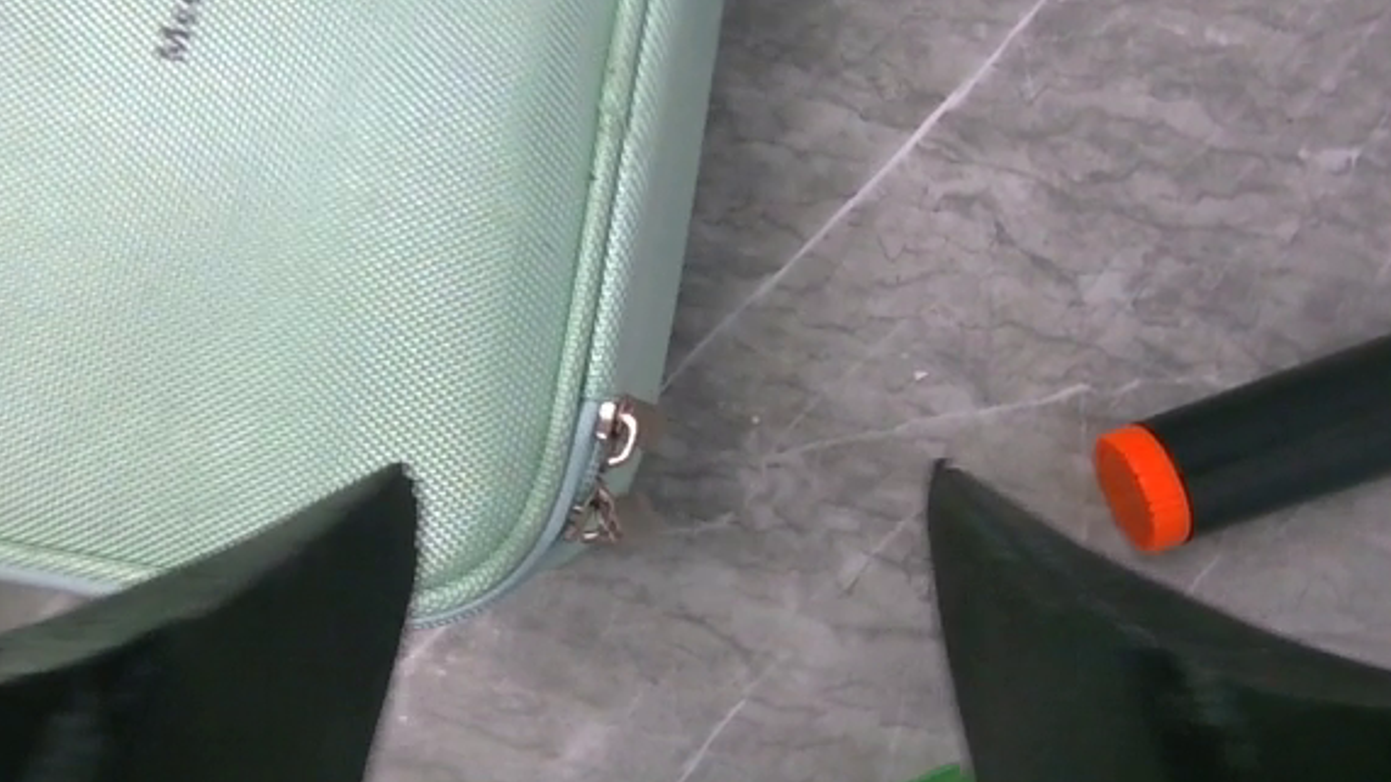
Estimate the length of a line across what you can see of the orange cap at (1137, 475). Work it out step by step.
Physical span ≈ 3.2 cm
Edge pixels: (1117, 429), (1168, 547)
Span in the image = sqrt((1168 - 1117)^2 + (547 - 429)^2) = 129 px
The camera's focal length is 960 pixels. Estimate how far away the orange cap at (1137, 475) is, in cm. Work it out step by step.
Distance from the camera = focal length * physical span / span in the image = 960 * 3.2 / 129 = 23.8 cm
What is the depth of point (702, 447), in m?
0.271
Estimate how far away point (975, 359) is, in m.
0.271
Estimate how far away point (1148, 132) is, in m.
0.277
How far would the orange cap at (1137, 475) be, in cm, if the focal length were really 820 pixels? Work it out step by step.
Distance from the camera = focal length * physical span / span in the image = 820 * 3.2 / 129 = 20.3 cm
